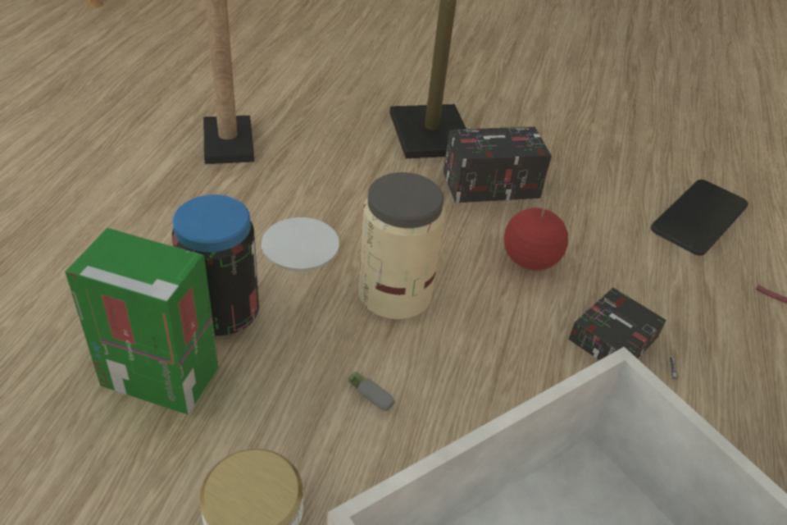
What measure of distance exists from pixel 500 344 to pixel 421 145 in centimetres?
35.7

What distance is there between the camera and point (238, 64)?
3.947ft

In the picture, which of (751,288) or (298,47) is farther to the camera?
(298,47)

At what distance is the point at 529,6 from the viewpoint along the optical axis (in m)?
1.454

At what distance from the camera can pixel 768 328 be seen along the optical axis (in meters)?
0.854

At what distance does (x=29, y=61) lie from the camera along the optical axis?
3.807ft

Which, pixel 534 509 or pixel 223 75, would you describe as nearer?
pixel 534 509

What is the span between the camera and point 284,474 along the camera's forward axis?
0.632m

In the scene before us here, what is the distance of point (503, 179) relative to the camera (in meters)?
0.967

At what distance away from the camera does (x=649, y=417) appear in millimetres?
640

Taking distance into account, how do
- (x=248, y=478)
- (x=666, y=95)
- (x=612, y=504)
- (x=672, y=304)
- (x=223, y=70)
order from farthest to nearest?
(x=666, y=95) > (x=223, y=70) > (x=672, y=304) > (x=612, y=504) > (x=248, y=478)

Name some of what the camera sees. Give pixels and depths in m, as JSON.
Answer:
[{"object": "phone", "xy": [699, 216], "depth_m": 0.986}]

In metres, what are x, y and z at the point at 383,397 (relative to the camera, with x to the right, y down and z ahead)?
(-0.010, 0.132, 0.726)

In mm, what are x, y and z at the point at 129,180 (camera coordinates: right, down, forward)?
(-342, -105, 962)

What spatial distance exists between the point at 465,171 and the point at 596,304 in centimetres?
24.5

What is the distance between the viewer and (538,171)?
969 mm

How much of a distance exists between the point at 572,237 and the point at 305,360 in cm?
38.9

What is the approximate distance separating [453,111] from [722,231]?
41.4 cm
